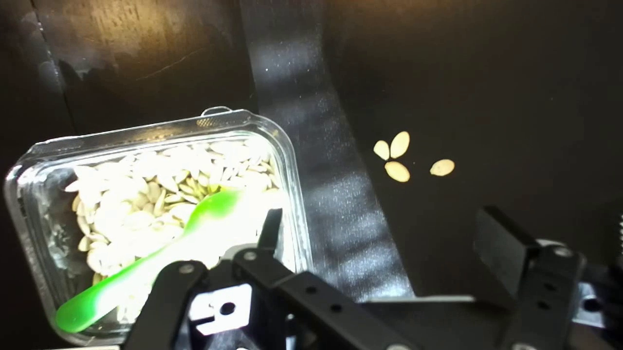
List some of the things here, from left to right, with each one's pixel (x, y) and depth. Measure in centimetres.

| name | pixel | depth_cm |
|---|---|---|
| clear plastic container | [49, 234] | 24.7 |
| pumpkin seed | [83, 246] | 26.4 |
| pumpkin seed | [84, 227] | 26.3 |
| pumpkin seed | [154, 192] | 26.2 |
| pumpkin seed | [159, 204] | 26.0 |
| pumpkin seed | [168, 182] | 25.4 |
| green spoon | [217, 212] | 23.2 |
| pumpkin seed | [381, 148] | 28.7 |
| pumpkin seed | [395, 170] | 29.2 |
| pumpkin seed | [400, 144] | 28.6 |
| pumpkin seed | [444, 167] | 29.0 |

